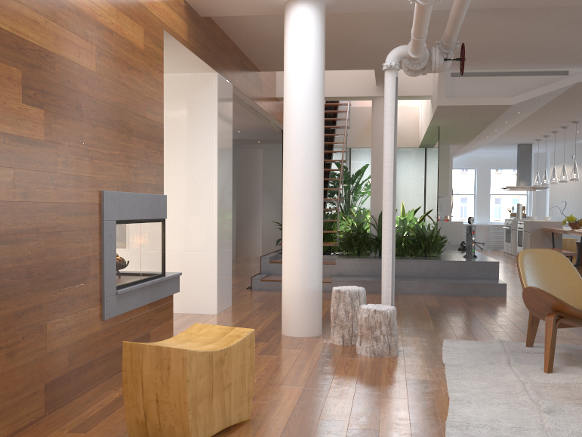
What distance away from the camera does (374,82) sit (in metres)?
9.29

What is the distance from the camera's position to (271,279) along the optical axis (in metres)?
8.36

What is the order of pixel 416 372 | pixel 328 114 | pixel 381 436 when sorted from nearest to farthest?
pixel 381 436 < pixel 416 372 < pixel 328 114

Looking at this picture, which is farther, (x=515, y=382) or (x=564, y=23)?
(x=564, y=23)

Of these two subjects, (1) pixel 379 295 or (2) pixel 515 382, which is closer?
(2) pixel 515 382

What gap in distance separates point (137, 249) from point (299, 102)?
1.76 meters

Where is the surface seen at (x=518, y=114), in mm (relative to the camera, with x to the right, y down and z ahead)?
(3297, -1499, 9698)

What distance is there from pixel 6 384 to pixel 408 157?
37.5 ft

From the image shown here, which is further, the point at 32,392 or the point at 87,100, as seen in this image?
the point at 87,100

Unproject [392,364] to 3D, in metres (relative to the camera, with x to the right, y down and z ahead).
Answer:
(0.67, 0.95, 4.34)

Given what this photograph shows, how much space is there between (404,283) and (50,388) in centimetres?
546

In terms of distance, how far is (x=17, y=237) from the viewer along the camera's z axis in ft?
9.69

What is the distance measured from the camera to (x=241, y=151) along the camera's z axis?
46.5ft

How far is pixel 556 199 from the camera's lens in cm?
1685

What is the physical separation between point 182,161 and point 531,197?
13.3 metres

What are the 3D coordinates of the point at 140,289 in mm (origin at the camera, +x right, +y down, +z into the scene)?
(-978, 458, 4341)

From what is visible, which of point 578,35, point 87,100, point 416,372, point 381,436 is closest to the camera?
point 381,436

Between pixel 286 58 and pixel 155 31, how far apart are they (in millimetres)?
1093

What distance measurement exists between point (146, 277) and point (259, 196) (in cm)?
967

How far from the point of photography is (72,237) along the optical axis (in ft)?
11.4

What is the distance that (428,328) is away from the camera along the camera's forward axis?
567cm

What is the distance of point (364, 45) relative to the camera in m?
7.02

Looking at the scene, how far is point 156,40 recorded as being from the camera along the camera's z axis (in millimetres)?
4685
